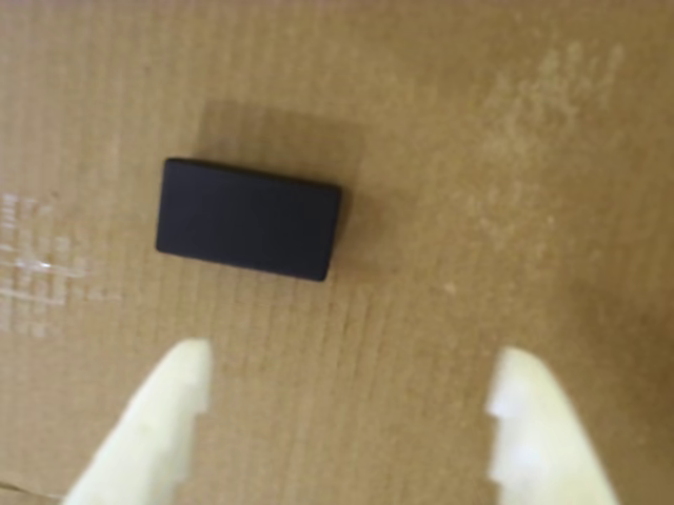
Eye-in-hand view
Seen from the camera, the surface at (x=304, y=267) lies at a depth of 0.177 metres.
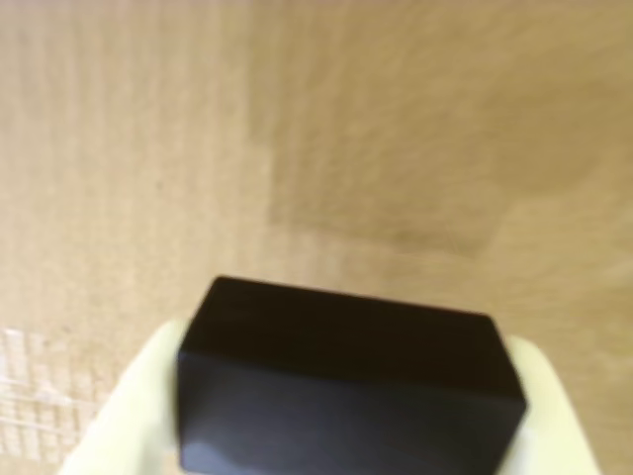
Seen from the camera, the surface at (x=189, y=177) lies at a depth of 0.137 metres.
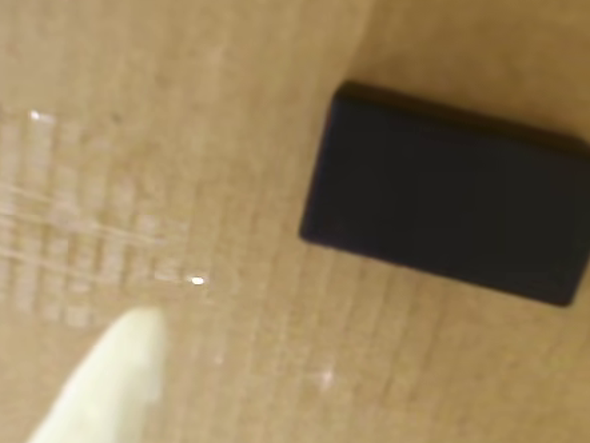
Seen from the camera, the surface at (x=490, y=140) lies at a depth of 0.134 metres.
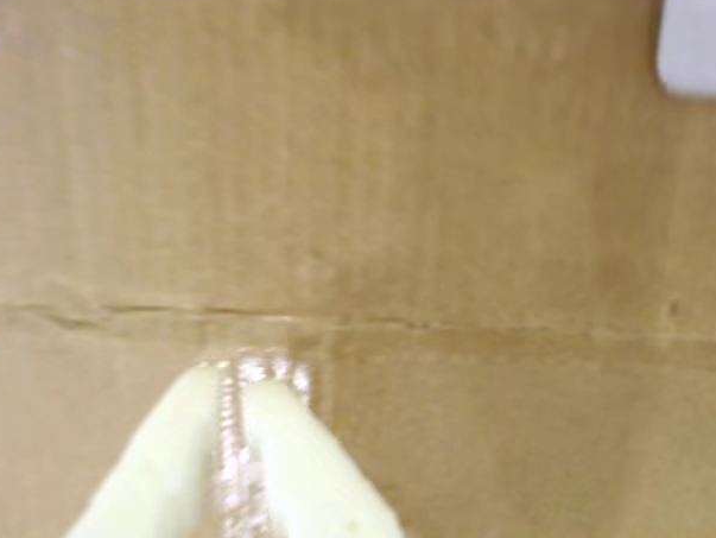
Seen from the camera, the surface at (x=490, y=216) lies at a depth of 0.157 metres.
